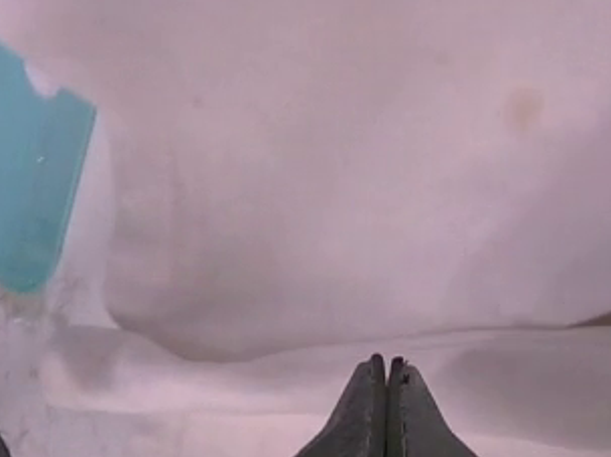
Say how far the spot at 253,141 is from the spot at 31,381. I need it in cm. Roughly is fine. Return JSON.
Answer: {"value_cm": 17}
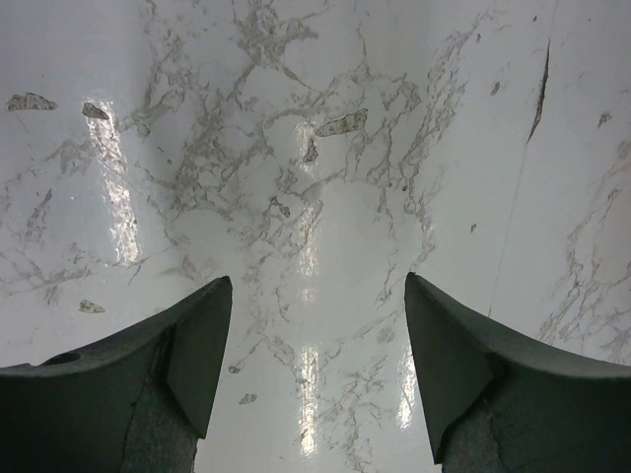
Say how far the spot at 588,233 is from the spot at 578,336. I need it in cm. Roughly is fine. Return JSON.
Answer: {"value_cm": 10}
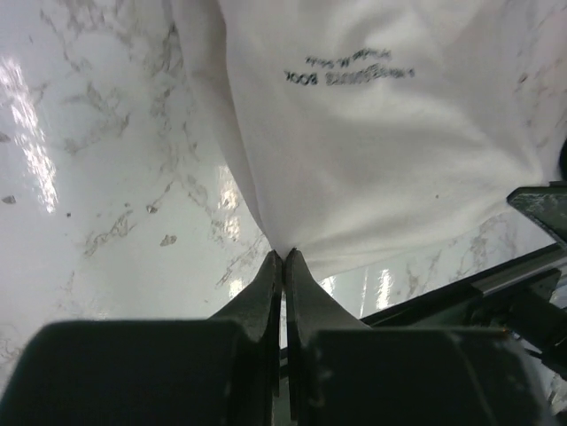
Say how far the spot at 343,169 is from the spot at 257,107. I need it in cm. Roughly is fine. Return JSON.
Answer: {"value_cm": 5}
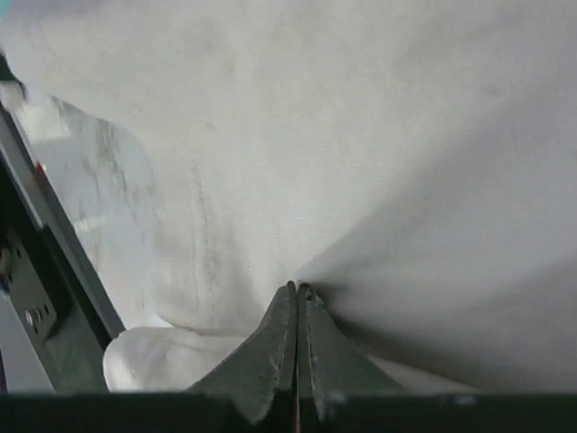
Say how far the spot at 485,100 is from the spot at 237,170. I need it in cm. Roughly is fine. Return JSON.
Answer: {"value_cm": 8}
